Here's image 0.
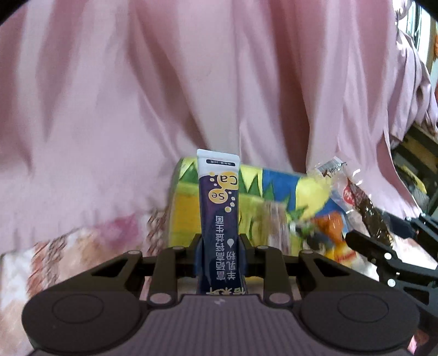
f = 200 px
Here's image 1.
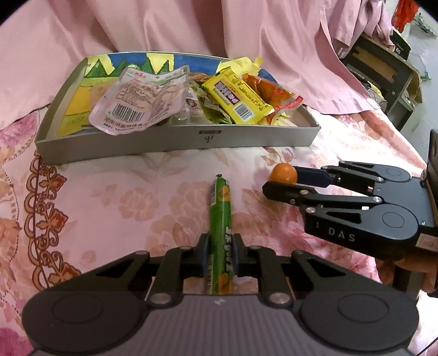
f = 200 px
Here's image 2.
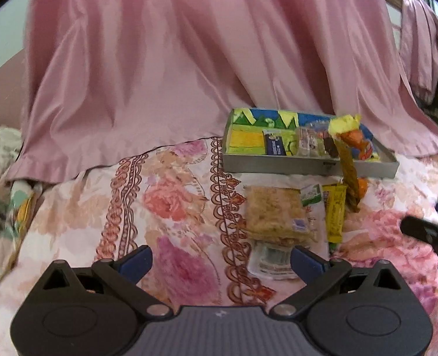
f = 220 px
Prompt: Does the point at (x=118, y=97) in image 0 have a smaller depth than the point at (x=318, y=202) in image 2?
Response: nope

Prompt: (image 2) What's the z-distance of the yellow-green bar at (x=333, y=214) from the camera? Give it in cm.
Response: 25.4 cm

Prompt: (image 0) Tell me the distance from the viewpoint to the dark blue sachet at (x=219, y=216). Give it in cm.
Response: 12.9 cm

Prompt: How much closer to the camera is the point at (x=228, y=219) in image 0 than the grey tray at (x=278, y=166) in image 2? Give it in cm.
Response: 22.7 cm

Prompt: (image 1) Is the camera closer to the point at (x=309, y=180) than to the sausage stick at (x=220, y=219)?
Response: nope

